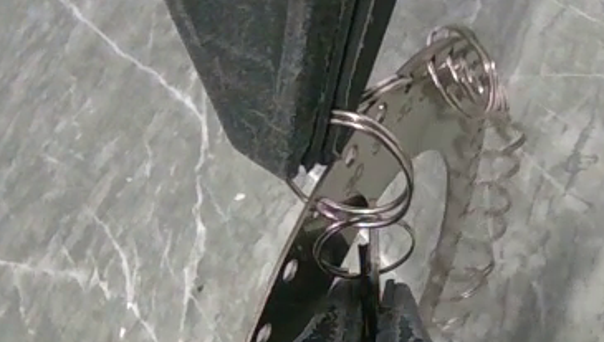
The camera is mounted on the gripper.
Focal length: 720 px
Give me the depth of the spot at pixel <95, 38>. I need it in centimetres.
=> 47.9 centimetres
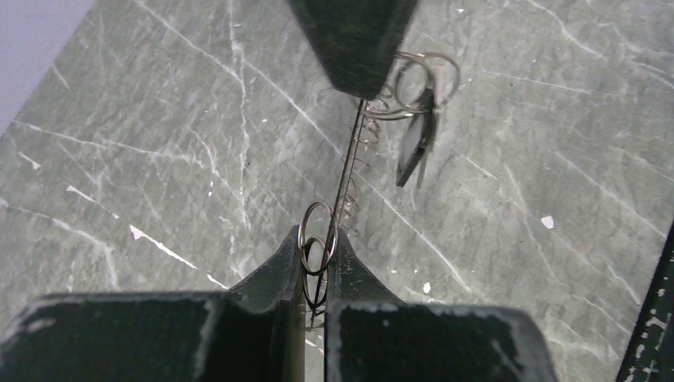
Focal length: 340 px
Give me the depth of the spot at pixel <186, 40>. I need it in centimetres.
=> 41.9 centimetres
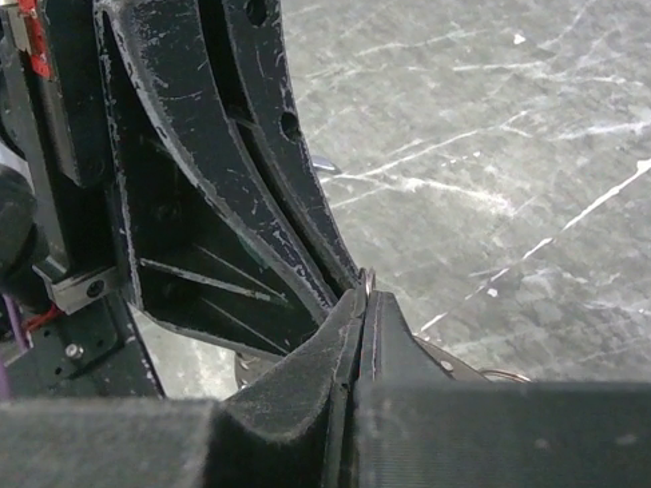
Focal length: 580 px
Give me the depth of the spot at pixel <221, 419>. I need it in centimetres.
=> 3.8 centimetres
